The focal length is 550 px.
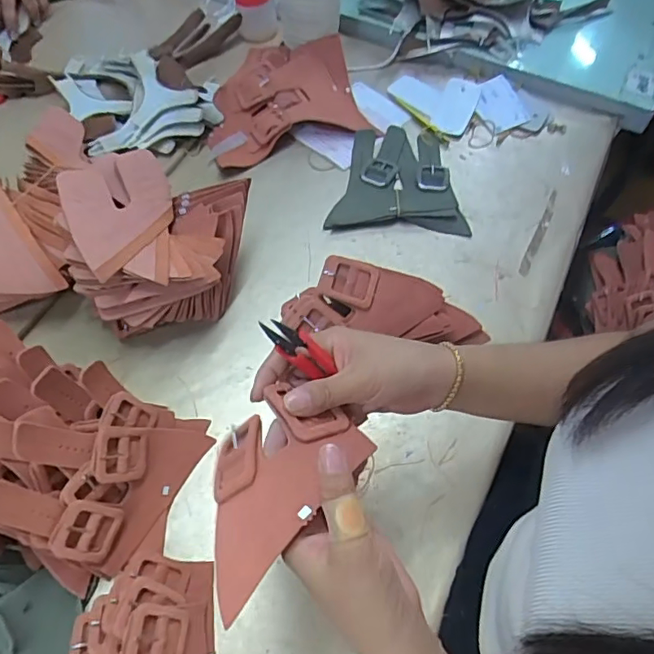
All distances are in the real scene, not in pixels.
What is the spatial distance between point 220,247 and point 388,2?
53.8 centimetres

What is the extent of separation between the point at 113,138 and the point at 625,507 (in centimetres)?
71.0

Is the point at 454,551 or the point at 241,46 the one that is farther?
the point at 241,46

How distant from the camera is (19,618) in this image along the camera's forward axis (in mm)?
453

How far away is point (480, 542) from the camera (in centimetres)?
48.9

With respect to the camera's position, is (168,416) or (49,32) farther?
(49,32)

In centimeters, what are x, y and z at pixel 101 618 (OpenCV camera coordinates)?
(-18.3, 23.7, 44.4)

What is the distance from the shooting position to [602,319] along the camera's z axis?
784 millimetres

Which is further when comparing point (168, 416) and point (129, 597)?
point (168, 416)

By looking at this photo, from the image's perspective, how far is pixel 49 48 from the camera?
861mm

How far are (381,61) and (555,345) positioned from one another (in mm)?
588

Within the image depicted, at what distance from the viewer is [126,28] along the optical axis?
0.932 meters

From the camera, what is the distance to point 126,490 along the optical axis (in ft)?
1.622

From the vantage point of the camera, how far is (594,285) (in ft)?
2.731

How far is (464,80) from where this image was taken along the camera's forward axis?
81.3 cm

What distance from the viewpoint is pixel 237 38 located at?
2.856ft

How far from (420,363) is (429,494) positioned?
20.3 cm

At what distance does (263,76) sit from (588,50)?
0.512 meters

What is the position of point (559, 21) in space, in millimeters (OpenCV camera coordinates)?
(359, -472, 844)

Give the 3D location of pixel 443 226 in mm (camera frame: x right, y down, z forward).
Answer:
(147, -127, 688)

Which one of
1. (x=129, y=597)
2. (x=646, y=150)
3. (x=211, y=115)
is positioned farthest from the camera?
(x=646, y=150)

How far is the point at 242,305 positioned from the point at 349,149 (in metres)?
0.279

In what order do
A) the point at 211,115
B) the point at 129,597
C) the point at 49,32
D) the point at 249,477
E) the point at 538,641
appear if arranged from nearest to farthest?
the point at 538,641, the point at 249,477, the point at 129,597, the point at 211,115, the point at 49,32
